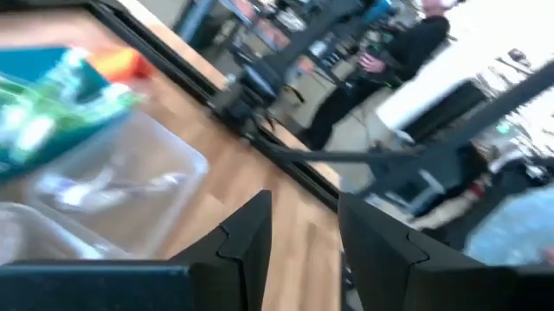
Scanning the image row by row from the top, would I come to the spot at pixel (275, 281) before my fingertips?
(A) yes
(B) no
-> B
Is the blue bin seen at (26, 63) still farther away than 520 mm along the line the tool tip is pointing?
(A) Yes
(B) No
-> B
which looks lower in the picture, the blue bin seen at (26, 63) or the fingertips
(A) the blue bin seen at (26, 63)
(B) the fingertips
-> B
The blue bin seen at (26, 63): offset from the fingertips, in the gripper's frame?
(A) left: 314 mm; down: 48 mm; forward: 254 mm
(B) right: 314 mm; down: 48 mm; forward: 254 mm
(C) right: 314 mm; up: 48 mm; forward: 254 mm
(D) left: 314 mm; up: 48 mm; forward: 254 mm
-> D
